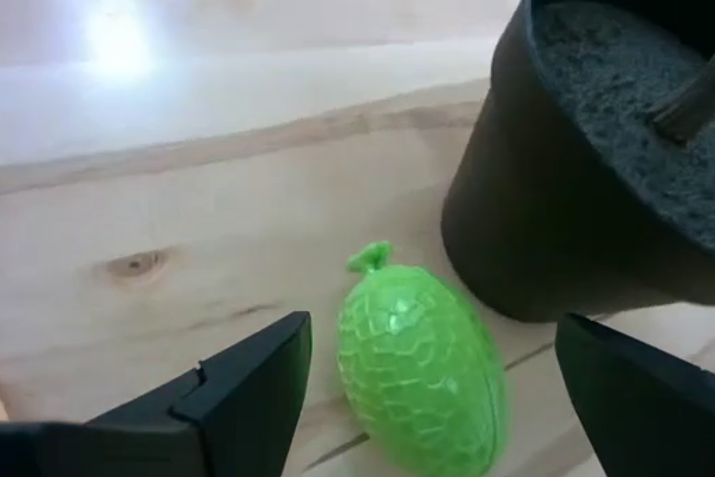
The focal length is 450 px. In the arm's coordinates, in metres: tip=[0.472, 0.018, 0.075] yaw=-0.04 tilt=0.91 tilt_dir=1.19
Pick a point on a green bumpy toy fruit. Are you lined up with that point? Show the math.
Green bumpy toy fruit: at (421, 372)
Going straight down, the gripper lands at: (407, 350)
Offset right in the picture ≈ 0.004 m
Offset up in the picture ≈ -0.006 m
Picture right, in the arm's axes = (cos(yaw), sin(yaw)) = (cos(-0.04), sin(-0.04)) = (0.999, -0.040)
Picture up, in the arm's axes = (-sin(yaw), cos(yaw)) = (0.040, 0.999)
Move = offset right * picture right + offset up * picture up = 0.004 * (0.999, -0.040) + (-0.006) * (0.040, 0.999) = (0.004, -0.006) m
Target = tip + move = (0.472, 0.018) + (0.004, -0.006) = (0.476, 0.012) m
Length of the move = sqrt(0.004^2 + (-0.006)^2) = 0.007 m
Lined up (within 0.02 m)? 0.007 < 0.02, so yes
